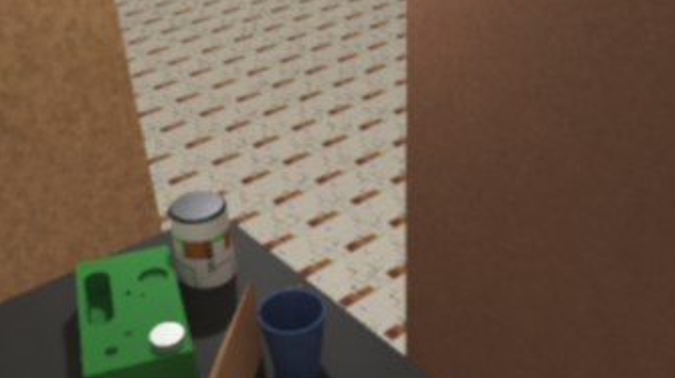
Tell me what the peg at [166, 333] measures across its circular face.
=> Around 4 cm
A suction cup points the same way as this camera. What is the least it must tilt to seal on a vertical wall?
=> Around 32°
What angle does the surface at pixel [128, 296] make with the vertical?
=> Around 90°
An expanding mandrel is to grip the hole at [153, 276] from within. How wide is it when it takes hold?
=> Around 4 cm
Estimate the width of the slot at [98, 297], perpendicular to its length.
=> Around 3 cm
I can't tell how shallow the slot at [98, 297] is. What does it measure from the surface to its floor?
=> Around 3 cm
